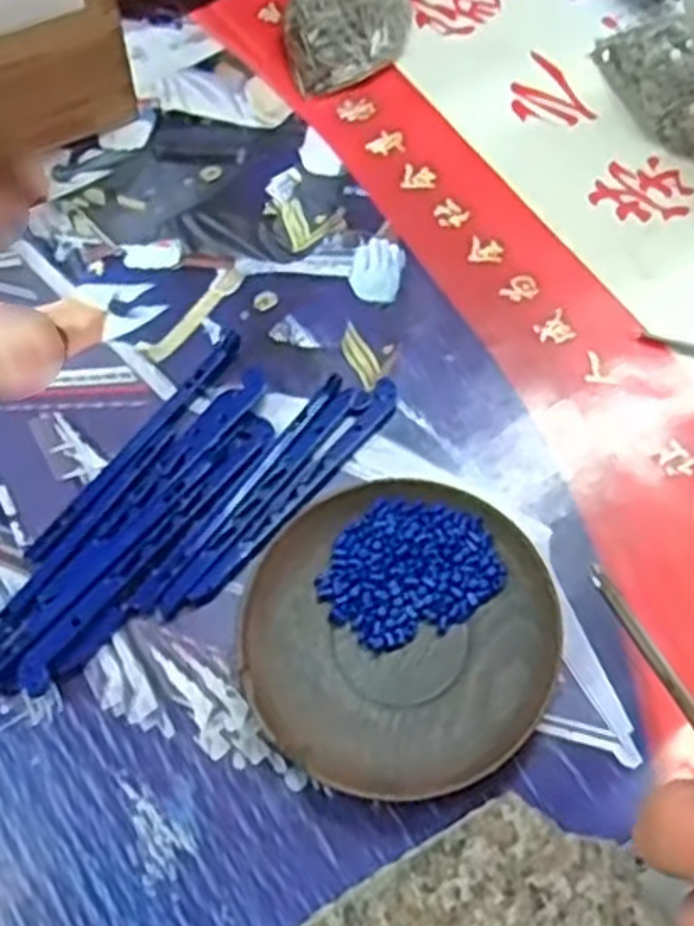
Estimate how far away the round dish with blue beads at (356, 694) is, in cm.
36.1
